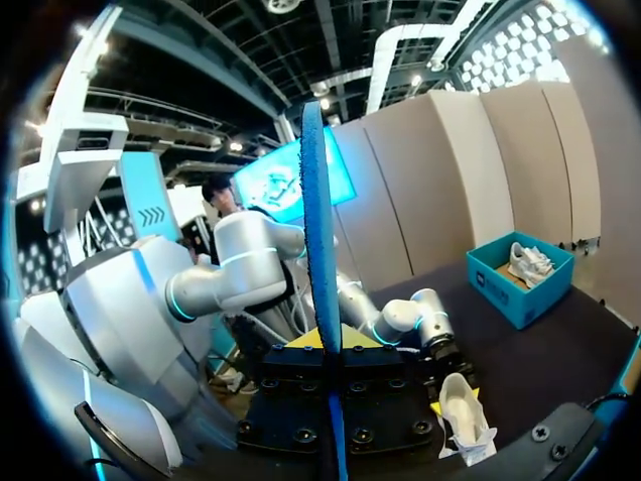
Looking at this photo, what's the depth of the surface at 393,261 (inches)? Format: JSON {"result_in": 82.3}
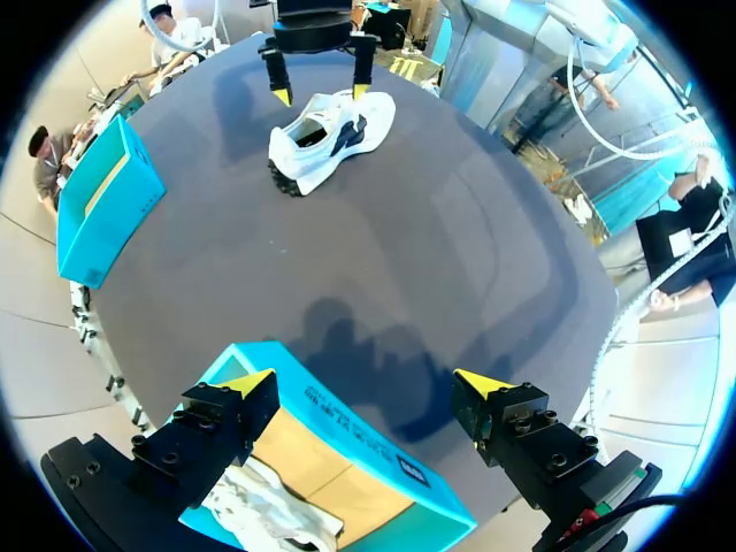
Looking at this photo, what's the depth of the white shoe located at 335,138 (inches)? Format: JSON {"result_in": 13.0}
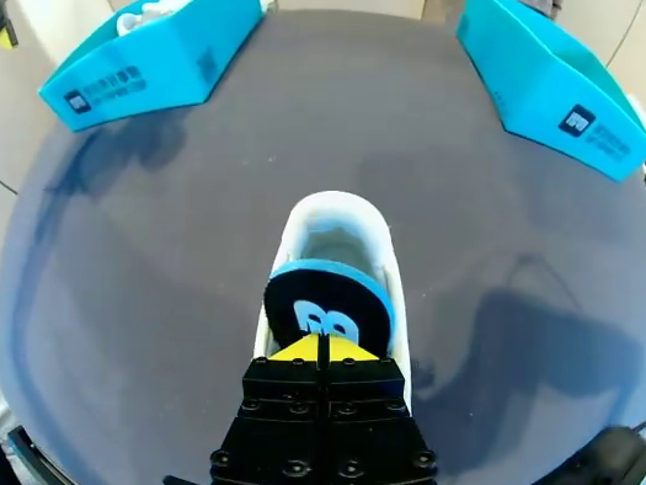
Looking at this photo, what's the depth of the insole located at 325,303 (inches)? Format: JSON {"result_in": 3.9}
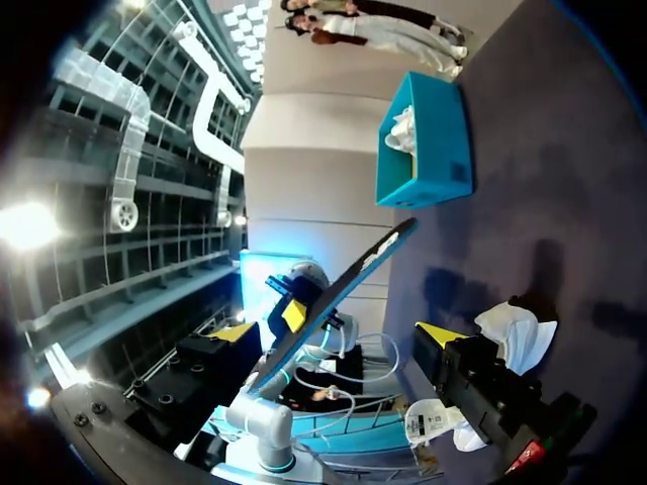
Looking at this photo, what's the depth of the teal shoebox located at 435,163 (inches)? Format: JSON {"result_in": 14.4}
